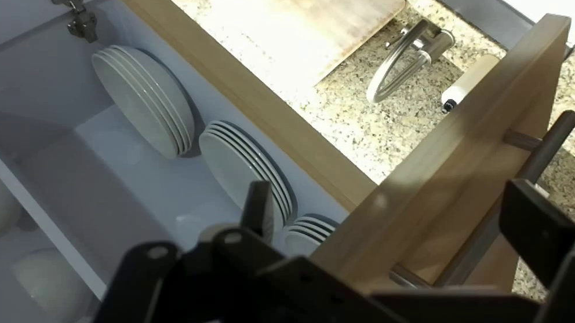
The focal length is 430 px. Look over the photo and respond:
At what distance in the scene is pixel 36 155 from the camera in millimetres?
890

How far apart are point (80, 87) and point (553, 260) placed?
2.911ft

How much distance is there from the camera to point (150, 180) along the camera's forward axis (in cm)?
88.6

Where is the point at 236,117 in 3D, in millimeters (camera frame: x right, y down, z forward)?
(-80, -71, 683)

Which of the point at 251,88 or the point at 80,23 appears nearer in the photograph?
the point at 251,88

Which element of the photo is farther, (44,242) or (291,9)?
(291,9)

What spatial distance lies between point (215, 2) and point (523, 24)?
0.771 metres

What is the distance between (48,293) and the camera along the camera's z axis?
64.6 cm

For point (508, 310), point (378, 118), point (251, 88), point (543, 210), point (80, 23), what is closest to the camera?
point (508, 310)

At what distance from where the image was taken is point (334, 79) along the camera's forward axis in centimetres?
104.9

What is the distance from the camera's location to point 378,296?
9.6 centimetres

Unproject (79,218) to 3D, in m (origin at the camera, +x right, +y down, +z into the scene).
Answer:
(-0.400, 0.110, 0.843)

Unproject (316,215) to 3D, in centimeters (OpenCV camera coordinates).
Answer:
(4.7, 8.6, 67.7)

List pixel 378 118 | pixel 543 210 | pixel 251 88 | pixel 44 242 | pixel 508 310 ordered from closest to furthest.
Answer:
pixel 508 310 < pixel 543 210 < pixel 251 88 < pixel 44 242 < pixel 378 118

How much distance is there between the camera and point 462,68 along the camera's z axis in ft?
3.605

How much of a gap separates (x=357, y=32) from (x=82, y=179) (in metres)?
0.709

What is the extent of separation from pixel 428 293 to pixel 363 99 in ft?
3.165

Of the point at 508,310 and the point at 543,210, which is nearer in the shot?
the point at 508,310

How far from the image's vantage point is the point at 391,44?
1051 mm

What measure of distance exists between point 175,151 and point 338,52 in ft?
1.568

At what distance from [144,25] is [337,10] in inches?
20.78

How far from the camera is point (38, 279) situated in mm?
649

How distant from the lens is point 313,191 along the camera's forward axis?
0.643m
